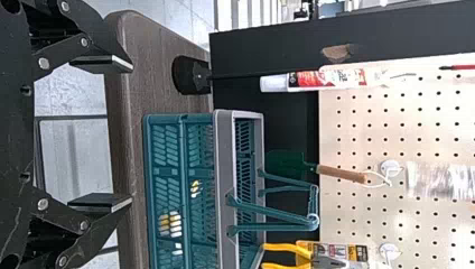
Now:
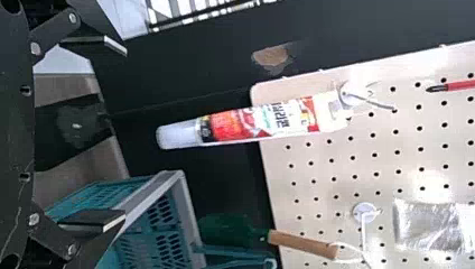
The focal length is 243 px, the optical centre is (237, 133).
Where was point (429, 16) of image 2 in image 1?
[454, 35]
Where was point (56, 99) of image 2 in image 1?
[191, 57]
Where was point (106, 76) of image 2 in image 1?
[217, 52]
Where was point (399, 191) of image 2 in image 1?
[418, 154]
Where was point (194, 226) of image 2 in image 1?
[262, 157]
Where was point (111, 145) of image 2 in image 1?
[208, 99]
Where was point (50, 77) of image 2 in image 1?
[191, 44]
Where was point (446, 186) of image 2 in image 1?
[456, 155]
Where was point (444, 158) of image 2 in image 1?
[455, 132]
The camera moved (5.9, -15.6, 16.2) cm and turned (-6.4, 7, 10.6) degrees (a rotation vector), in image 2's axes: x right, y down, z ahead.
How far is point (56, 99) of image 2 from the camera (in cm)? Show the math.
In image 1: (191, 57)
Lens distortion: small
Without the rotation = (191, 57) rotated by (6.4, -7, -10.6) degrees = (140, 36)
Parallax in x = 140 - 56 = 84 px
Pixels from centre = 140 - 237 = -97 px
Depth = (focal length · move right - pixels from centre · move ahead) / parallax = (243 · 5.9 - (-97) · 16.2) / 84 = (1433.7 - (-1571.4)) / 84 = 3005.1 / 84 = 35.8 cm
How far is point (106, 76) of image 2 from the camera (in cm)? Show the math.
In image 1: (217, 52)
Lens distortion: small
Without the rotation = (217, 52) rotated by (6.4, -7, -10.6) degrees = (167, 27)
Parallax in x = 167 - 106 = 61 px
Pixels from centre = 167 - 237 = -70 px
Depth = (focal length · move right - pixels from centre · move ahead) / parallax = (243 · 5.9 - (-70) · 16.2) / 61 = (1433.7 - (-1134)) / 61 = 2567.7 / 61 = 42.1 cm
